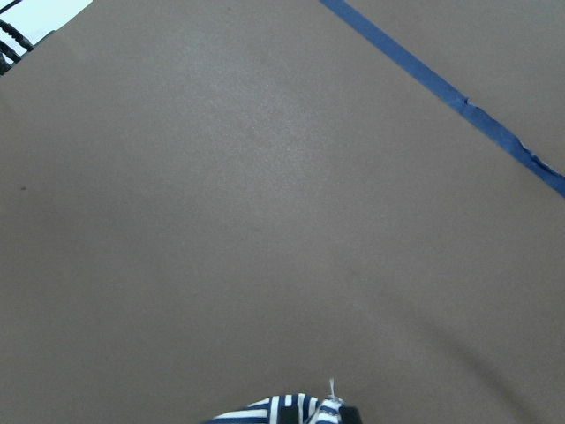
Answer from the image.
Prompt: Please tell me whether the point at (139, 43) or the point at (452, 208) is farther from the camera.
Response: The point at (139, 43).

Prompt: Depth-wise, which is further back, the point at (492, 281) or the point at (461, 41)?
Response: The point at (461, 41).

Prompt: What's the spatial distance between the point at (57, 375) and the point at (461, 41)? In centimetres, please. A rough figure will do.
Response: Roughly 29 centimeters.

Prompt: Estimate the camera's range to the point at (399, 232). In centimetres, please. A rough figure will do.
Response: Roughly 21 centimeters.

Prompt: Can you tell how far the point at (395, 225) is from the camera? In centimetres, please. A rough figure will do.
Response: Roughly 21 centimeters.

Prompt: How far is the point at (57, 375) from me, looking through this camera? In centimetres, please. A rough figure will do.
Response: Roughly 21 centimeters.

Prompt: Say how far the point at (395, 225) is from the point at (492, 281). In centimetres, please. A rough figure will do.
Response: Roughly 5 centimeters.

